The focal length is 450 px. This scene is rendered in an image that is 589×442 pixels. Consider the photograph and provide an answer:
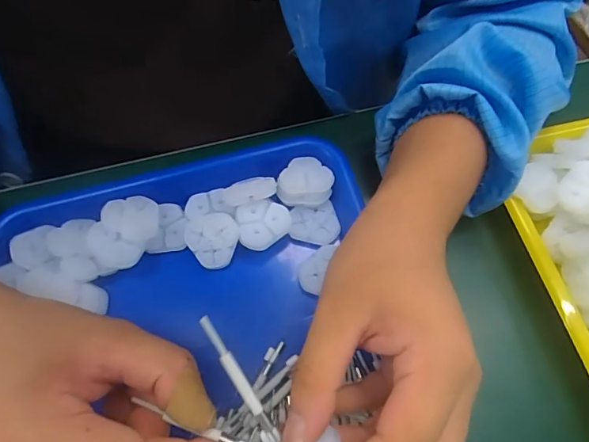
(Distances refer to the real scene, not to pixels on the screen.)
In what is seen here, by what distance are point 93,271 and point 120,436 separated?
144 millimetres

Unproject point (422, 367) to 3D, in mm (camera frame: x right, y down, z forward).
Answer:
(50, 58, 177)

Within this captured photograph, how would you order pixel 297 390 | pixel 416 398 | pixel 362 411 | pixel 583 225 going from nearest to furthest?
pixel 416 398 < pixel 297 390 < pixel 362 411 < pixel 583 225

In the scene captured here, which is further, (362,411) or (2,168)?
(2,168)

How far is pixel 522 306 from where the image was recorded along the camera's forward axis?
0.298m

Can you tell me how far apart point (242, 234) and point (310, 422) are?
14.4cm

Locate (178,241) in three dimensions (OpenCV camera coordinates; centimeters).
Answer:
(-8.0, 1.4, 31.4)

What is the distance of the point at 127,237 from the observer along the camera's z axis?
0.295 m

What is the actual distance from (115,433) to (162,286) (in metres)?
0.154

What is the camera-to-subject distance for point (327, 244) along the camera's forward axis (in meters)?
0.311

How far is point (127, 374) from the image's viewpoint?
7.88 inches

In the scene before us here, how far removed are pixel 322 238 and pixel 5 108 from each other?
22.6 cm

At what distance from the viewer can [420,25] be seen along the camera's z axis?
32.1 cm

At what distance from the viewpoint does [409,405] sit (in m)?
0.170

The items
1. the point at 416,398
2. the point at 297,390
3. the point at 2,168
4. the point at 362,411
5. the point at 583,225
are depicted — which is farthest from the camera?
the point at 2,168

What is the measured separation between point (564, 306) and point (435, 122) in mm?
138

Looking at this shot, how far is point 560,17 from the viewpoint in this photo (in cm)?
29.6

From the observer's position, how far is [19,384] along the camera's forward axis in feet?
0.560

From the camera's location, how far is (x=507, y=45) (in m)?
0.270

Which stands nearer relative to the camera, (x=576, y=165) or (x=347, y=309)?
(x=347, y=309)

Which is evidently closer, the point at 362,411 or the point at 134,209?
the point at 362,411

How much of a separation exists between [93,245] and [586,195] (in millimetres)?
316

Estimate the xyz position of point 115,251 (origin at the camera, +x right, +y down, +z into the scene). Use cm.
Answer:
(-11.4, 1.9, 29.1)
